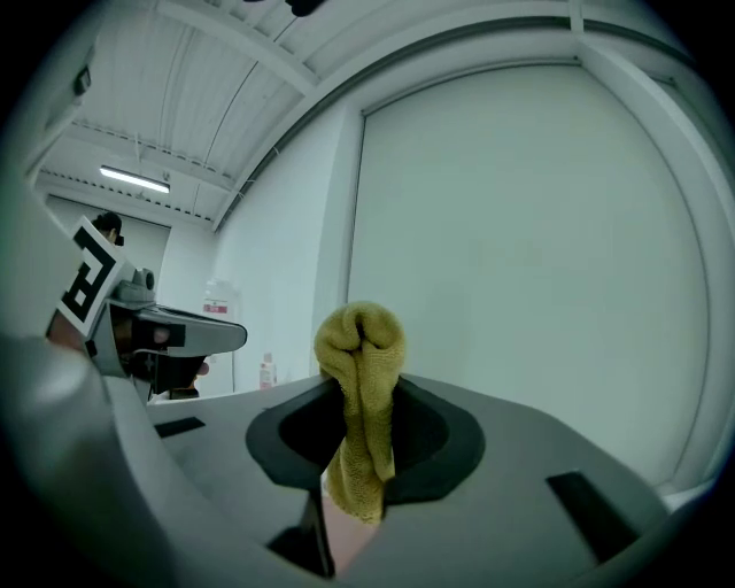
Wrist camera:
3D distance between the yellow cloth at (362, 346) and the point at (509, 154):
32.6 in
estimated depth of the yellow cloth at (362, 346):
3.6 in
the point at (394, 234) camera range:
26.5 in
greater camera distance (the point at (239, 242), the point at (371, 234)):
The point at (239, 242)
